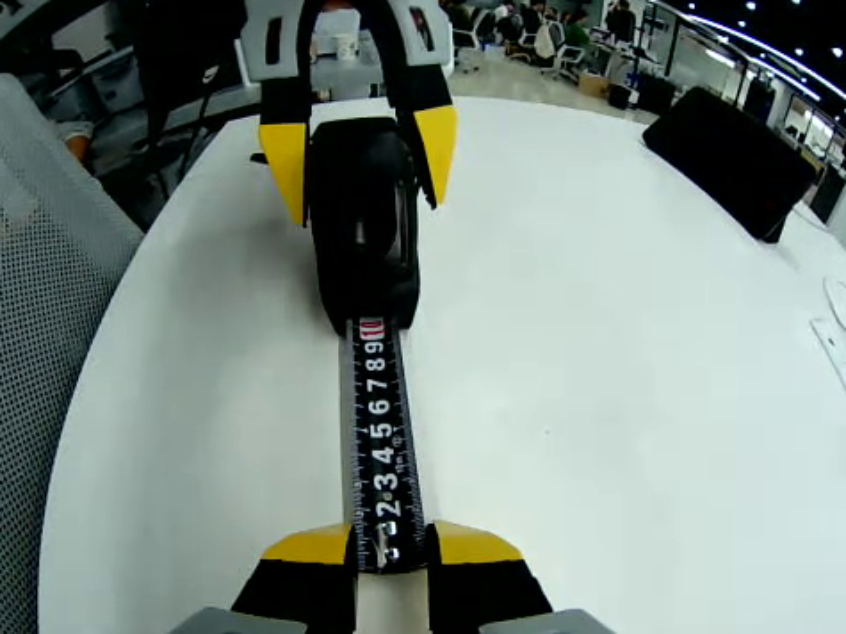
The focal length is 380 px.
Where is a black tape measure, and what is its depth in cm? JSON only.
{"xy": [389, 517], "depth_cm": 11.8}
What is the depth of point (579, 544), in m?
0.11
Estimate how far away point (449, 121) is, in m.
0.14
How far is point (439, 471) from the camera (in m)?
0.14
